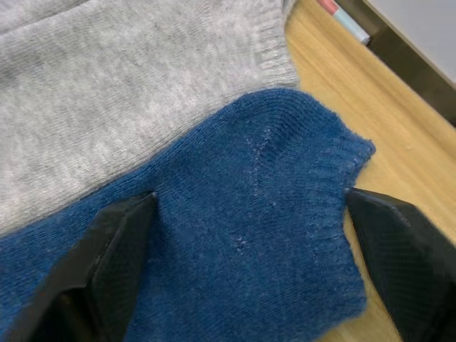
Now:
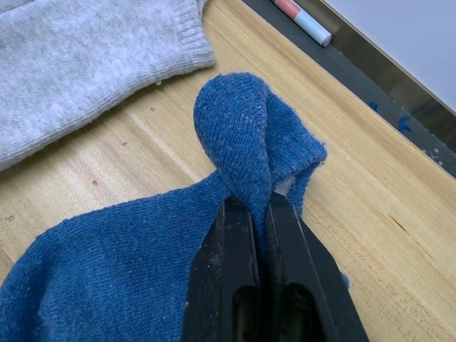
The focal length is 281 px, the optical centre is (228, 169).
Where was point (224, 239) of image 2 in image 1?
on the gripper
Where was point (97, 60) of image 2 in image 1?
[152, 85]
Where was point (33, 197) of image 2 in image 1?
hidden
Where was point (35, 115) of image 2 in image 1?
[75, 159]
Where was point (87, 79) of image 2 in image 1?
[139, 110]
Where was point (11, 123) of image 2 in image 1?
[45, 170]
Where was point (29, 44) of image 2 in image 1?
[71, 61]
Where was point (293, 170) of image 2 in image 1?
moved
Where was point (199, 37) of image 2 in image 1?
[284, 61]
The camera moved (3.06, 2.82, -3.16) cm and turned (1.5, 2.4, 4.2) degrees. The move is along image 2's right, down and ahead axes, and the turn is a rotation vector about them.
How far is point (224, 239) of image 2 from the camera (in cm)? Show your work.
In image 1: it moves with the camera, so can't triangulate
Depth ≈ 6.8 cm
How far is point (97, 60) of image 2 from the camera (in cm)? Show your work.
In image 1: (152, 85)
Lens distortion: small
With the camera's turn undone = (152, 85) rotated by (-1.5, -2.4, -4.2) degrees = (134, 98)
Parallax in y = 98 - 60 = 38 px
Pixels from centre = 98 - 169 = -71 px
Depth = (focal length * move down - pixels from centre * move ahead) / parallax = (281 * 2.82 - (-71) * (-3.16)) / 38 = (792.42 - 224.36) / 38 = 568.06 / 38 = 14.9 cm
